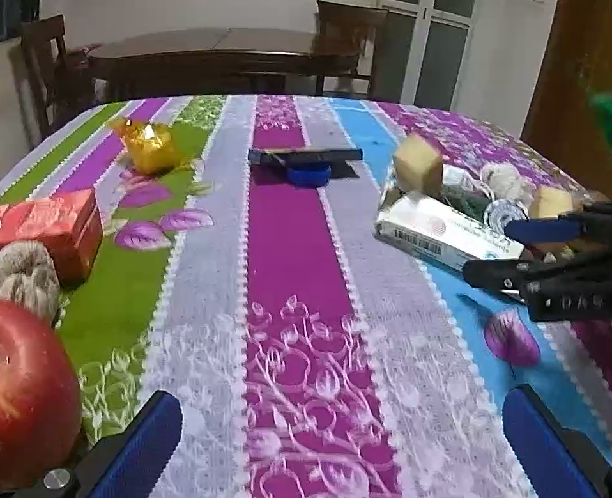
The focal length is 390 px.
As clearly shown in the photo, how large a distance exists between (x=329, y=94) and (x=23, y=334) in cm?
237.5

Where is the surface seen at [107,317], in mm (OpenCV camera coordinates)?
(-115, 37, 203)

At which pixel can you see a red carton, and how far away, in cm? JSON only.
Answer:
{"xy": [21, 235], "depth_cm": 20.0}

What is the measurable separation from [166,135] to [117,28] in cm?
224.3

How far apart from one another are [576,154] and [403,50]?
1.272m

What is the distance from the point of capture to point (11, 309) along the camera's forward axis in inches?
4.66

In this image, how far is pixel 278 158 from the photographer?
34.9 centimetres

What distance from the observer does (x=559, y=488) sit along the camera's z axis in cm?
6.2

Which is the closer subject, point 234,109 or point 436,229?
point 436,229

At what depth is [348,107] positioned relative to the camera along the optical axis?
2.067ft

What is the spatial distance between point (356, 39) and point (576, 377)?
2335mm

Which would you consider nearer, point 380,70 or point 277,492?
point 277,492

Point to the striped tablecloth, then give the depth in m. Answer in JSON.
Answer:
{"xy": [315, 325], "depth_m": 0.212}

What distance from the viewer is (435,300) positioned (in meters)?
0.236

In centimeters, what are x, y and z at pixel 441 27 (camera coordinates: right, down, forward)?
(85.2, -150.5, 220.3)

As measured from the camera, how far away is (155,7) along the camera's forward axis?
1893 mm

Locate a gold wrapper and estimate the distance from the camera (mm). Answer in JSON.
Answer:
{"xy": [149, 146], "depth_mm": 347}

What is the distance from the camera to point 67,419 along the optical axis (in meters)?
0.116

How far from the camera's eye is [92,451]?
73 mm

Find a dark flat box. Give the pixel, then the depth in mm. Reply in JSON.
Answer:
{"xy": [305, 156], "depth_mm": 358}

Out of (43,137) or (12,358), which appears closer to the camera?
(12,358)
